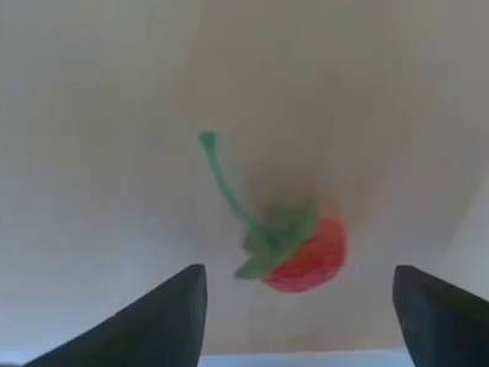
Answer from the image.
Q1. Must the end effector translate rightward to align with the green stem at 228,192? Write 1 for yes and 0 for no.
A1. 0

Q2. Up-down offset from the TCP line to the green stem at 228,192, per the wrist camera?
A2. 2.3 cm up

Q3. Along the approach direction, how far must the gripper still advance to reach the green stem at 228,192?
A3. approximately 1.0 cm

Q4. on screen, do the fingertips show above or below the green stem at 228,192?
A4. below

